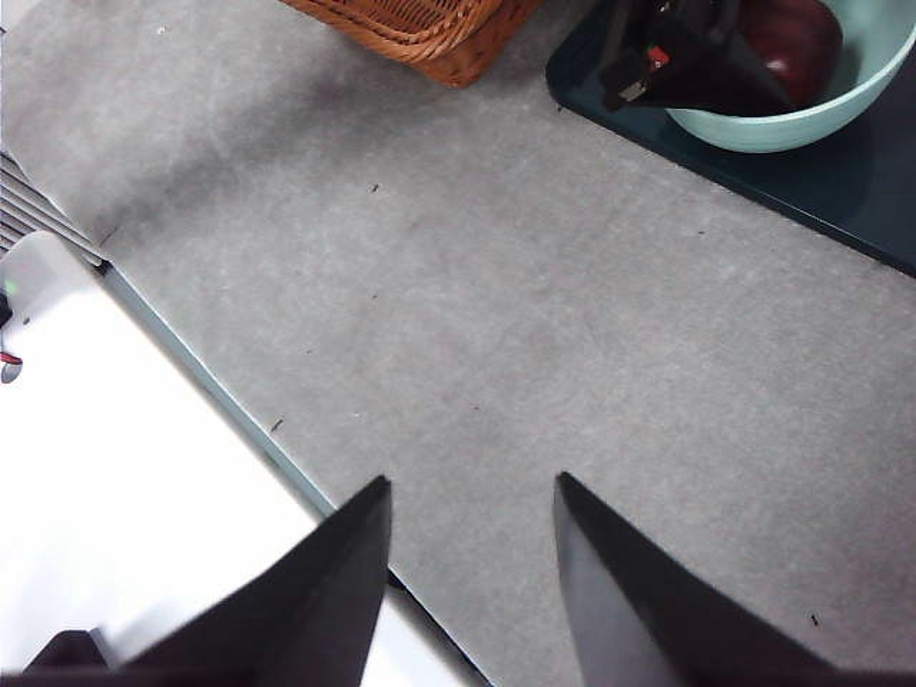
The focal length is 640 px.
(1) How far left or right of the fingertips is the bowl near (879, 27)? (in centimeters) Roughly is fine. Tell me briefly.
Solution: 19 cm right, more or less.
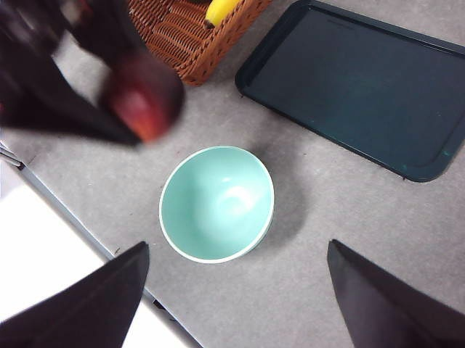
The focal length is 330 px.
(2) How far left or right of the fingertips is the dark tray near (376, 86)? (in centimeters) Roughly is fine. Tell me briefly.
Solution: 16 cm right, more or less.
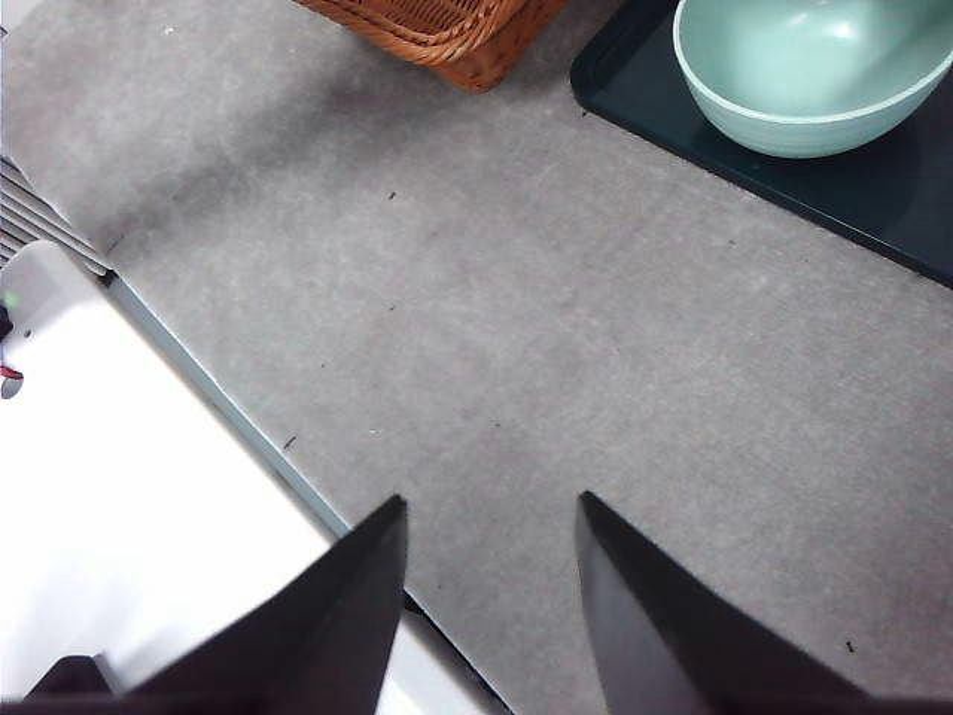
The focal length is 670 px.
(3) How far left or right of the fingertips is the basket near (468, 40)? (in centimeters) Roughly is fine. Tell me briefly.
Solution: 1 cm left, more or less.
